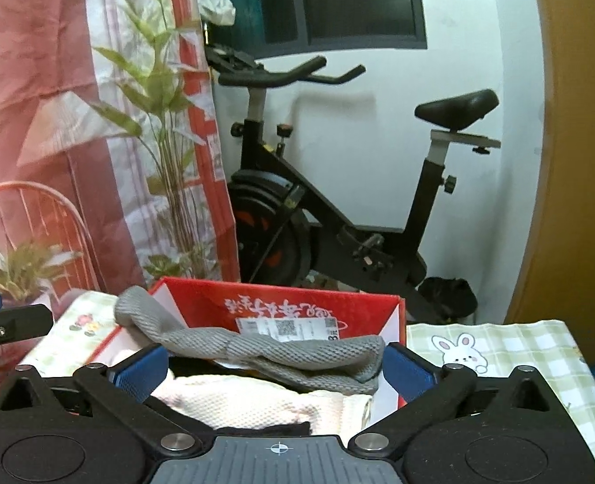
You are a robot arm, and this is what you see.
Say how far the open red cardboard box at (x=397, y=312) is from the surface at (x=305, y=22). (in inches) -> They're about 52.3 inches apart.
What distance separates the surface at (x=437, y=146) from the camera in inches? -> Somewhere near 33.0 inches.
does the open red cardboard box at (x=397, y=312) sit further than 30 inches away from the lens -> No
Out of the cream waffle-knit cloth at (x=247, y=401) and the surface at (x=427, y=315), which one is the farther away? -> Looks like the surface at (x=427, y=315).
